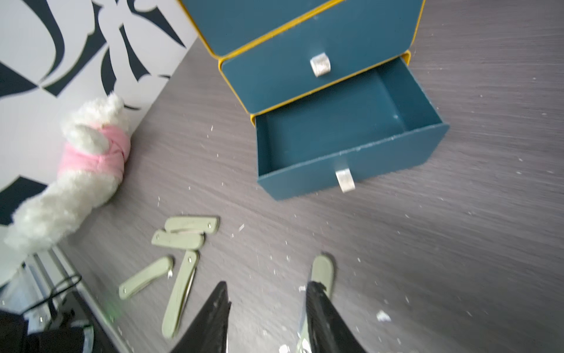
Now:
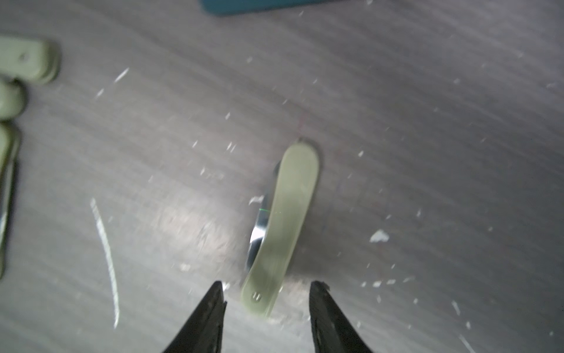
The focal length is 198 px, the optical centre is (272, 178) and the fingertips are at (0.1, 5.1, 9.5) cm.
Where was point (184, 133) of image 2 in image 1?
[266, 252]
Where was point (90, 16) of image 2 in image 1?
[232, 205]
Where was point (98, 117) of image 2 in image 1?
[230, 246]
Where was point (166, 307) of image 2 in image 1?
out of view
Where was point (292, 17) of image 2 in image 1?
[313, 195]
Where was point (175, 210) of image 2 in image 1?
[261, 295]
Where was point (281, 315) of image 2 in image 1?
out of view
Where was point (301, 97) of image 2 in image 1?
[321, 231]
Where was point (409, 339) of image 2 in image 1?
out of view
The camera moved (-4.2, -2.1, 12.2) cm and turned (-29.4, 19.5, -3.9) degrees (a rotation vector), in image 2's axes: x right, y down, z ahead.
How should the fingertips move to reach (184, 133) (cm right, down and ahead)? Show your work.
Match in image 1: (266, 252)
Lens distortion: small, but non-square pixels can throw off triangulation
Depth ≈ 12.0 cm
Right of the camera ≈ -5.3 cm
Down from the camera ≈ -2.5 cm
Offset = (right, down, depth) - fingertips = (-5.3, -2.5, 12.0) - (0.1, 5.1, 9.5) = (-5.4, -7.6, 2.5) cm
Would closing now pinch that exact spot? no
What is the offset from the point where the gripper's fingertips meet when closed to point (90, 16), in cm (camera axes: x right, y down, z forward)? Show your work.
Match in image 1: (232, 205)
Lens distortion: small, but non-square pixels can throw off triangulation
Depth ≈ 11.9 cm
Right of the camera ≈ -11.0 cm
Down from the camera ≈ -9.1 cm
Offset = (right, down, depth) - fingertips = (-11.0, -9.1, 11.9) - (0.1, 5.1, 9.5) = (-11.1, -14.2, 2.4) cm
Would closing now pinch that exact spot? no
